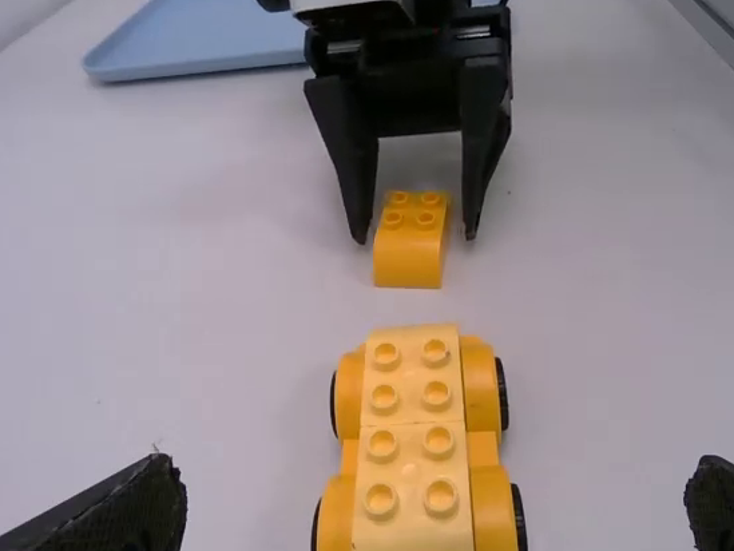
Measured only along the gripper's pointing direction, how far away from the fingertips is the car at <412, 468>?
[A] 1.0 inches
[B] 1.6 inches
[B] 1.6 inches
Need the left-right offset of the car at <412, 468> wrt the fingertips.
left: 0.2 inches
